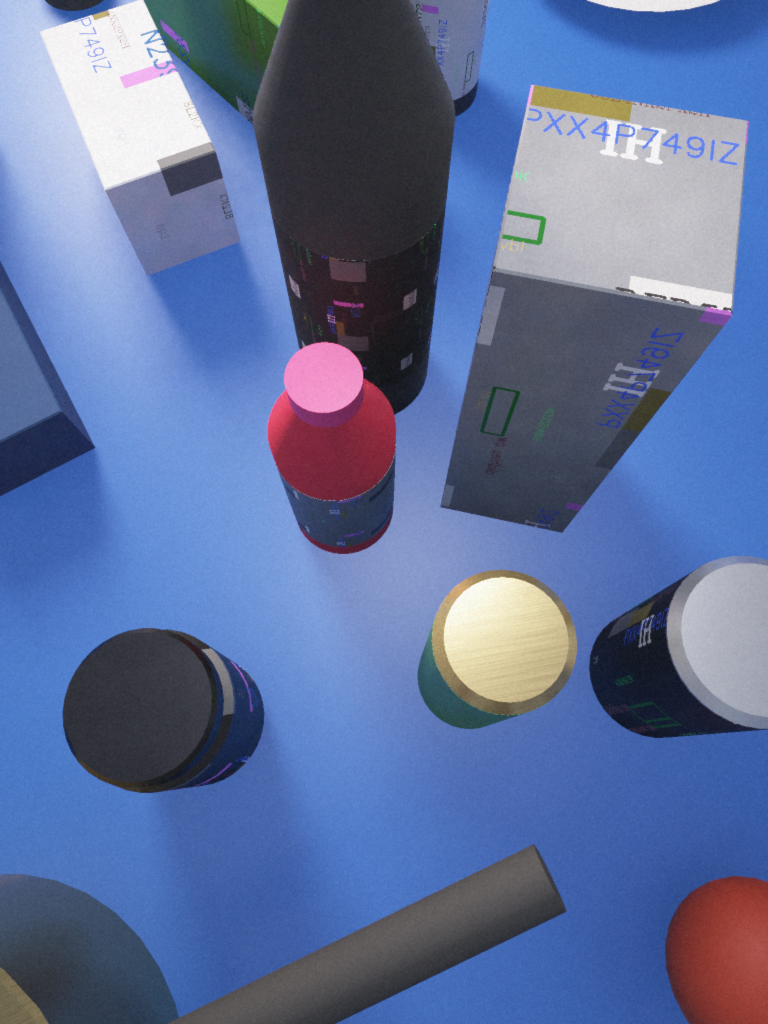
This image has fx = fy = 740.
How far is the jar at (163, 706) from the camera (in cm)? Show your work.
Real size: about 6.3 cm
Opposite edges: (163, 629), (163, 790)
Apparent size = 790 - 629 = 161 px
Distance from the camera = focal length * real size / apparent size = 740 * 6.3 / 161 = 29.0 cm
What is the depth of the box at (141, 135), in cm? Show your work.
Real size: about 6.4 cm
Opposite edges: (91, 156), (197, 113)
Apparent size = sqrt((197 - 91)^2 + (156 - 113)^2) = 114 px
Distance from the camera = focal length * real size / apparent size = 740 * 6.4 / 114 = 41.5 cm
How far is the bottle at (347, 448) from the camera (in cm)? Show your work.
Real size: about 5.4 cm
Opposite edges: (270, 448), (395, 448)
Apparent size = 395 - 270 = 125 px
Distance from the camera = focal length * real size / apparent size = 740 * 5.4 / 125 = 32.0 cm
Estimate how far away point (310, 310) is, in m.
0.347
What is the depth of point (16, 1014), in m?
0.342
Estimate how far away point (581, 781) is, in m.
0.378
